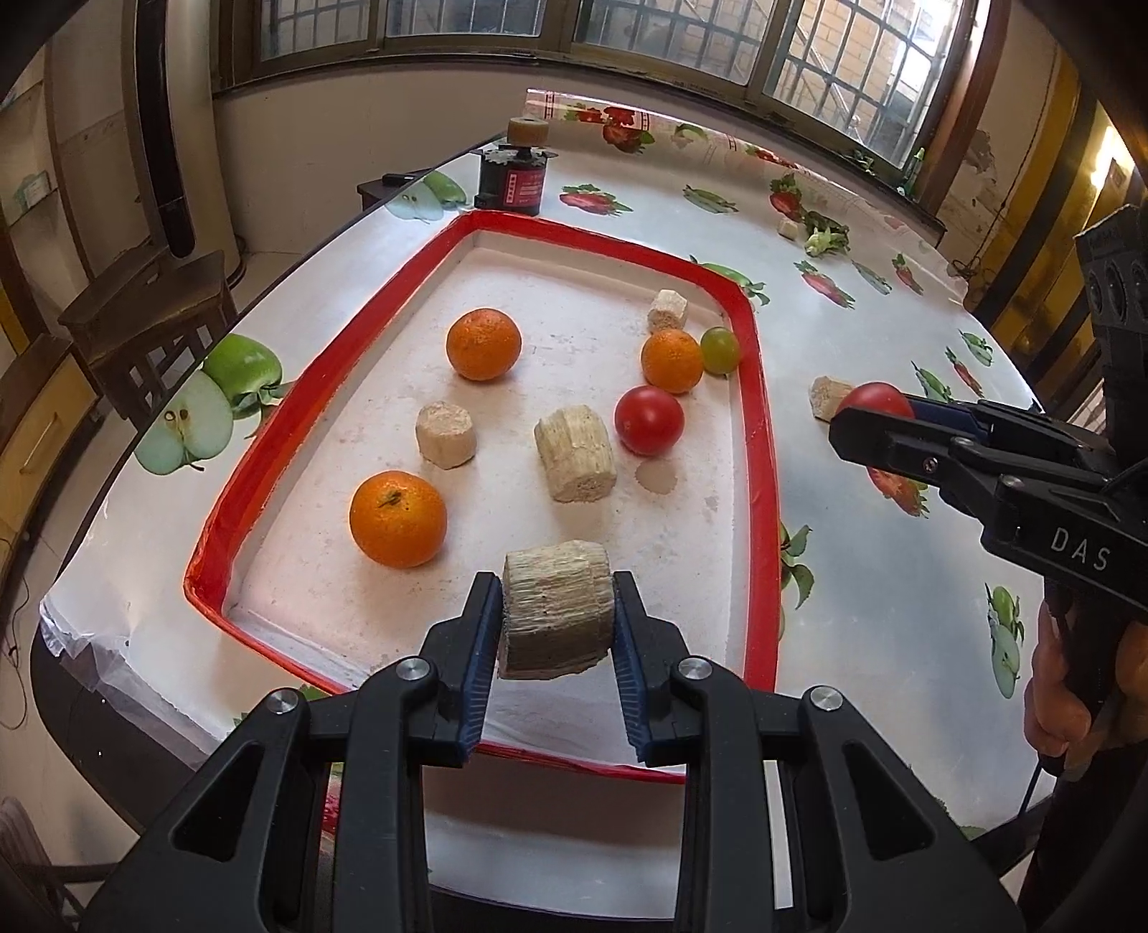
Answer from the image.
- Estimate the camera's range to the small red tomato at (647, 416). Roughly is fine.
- about 19 cm
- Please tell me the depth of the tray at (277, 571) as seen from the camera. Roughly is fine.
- about 14 cm
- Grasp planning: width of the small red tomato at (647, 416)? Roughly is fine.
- about 3 cm
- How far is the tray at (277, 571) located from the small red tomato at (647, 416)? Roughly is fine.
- about 17 cm
